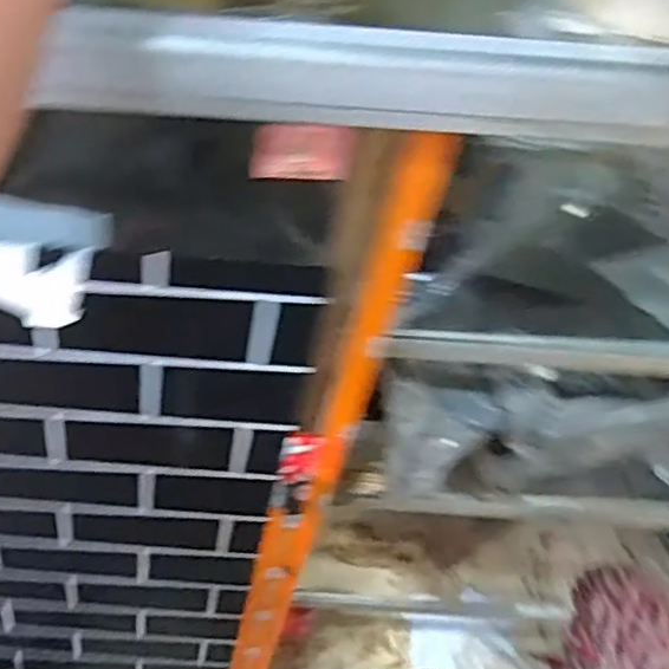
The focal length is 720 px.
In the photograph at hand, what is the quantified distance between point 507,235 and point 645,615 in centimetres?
34.4

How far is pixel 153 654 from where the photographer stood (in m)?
0.881

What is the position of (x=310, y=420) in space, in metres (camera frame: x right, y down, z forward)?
(-0.025, 0.064, 0.573)

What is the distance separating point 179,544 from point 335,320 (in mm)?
322

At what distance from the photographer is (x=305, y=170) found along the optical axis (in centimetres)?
40.8

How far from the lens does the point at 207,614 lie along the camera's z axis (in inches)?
31.43

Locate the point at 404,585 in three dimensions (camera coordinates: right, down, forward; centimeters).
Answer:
(8.6, 36.5, 114.4)

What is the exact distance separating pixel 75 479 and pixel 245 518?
15.9 centimetres

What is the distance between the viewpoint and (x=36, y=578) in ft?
2.364

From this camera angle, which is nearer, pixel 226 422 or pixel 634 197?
pixel 226 422

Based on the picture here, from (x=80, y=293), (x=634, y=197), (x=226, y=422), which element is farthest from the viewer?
(x=634, y=197)

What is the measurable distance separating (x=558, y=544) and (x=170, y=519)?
0.759 m

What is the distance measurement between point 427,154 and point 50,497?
0.448 meters

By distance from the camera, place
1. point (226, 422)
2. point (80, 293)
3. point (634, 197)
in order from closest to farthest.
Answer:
point (80, 293) → point (226, 422) → point (634, 197)

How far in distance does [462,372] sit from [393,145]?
0.312 metres

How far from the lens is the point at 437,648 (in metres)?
1.095

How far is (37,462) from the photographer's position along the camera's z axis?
58.1 centimetres

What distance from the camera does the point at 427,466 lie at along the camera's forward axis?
25.25 inches

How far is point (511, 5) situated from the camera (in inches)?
22.84

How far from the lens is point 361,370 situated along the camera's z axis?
537mm

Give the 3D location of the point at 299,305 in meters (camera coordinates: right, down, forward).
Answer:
(-0.028, -0.020, 0.485)
